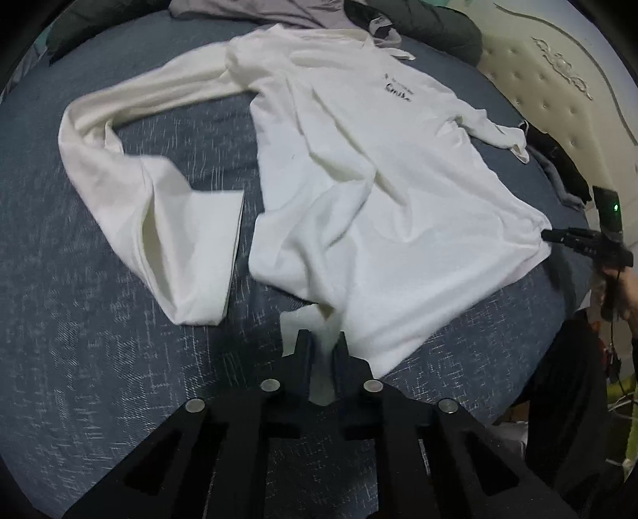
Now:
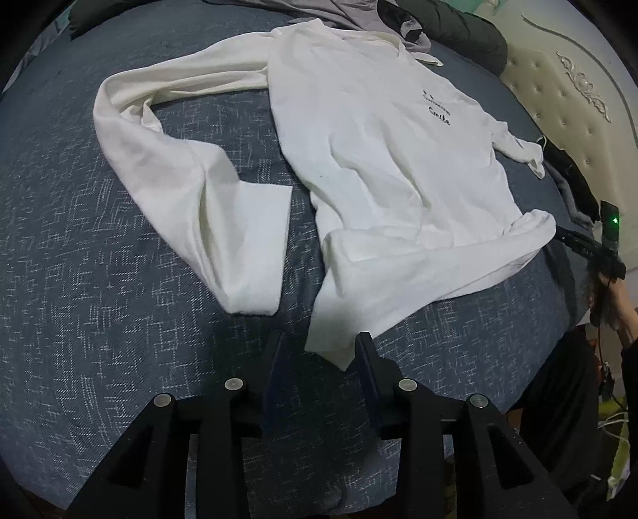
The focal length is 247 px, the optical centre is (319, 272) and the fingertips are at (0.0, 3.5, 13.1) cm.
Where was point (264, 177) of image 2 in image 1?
[217, 185]
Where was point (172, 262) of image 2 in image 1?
[127, 277]
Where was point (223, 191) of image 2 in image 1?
[171, 203]
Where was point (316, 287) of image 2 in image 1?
[266, 293]
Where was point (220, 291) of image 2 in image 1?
[167, 303]
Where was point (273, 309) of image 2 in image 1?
[217, 318]
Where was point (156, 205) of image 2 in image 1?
[111, 222]
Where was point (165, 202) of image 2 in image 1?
[118, 219]
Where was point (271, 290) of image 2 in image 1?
[216, 298]
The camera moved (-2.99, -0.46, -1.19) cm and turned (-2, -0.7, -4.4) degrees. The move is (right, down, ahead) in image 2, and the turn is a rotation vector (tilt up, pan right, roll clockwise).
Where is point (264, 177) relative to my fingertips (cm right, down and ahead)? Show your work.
Same point in image 1: (217, 185)
Lens distortion: too large to triangulate
Depth by eye ≈ 18.7 cm
Right of the camera ≈ -4.5 cm
Down from the camera ≈ -7.8 cm
Offset = (right, down, depth) - fingertips = (-4.5, -7.8, 18.7) - (0.0, 3.5, 13.1) = (-4.5, -11.3, 5.6) cm
Would the fingertips close on that exact spot? no
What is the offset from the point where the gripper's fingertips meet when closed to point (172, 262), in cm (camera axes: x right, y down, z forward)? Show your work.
Same point in image 1: (127, 277)
Lens distortion: too large to triangulate
Depth by eye ≈ 14.4 cm
Right of the camera ≈ -9.8 cm
Down from the camera ≈ -0.7 cm
Offset = (right, down, depth) - fingertips = (-9.8, -0.7, 14.4) - (0.0, 3.5, 13.1) = (-9.8, -4.2, 1.3) cm
Would the fingertips close on that exact spot? no
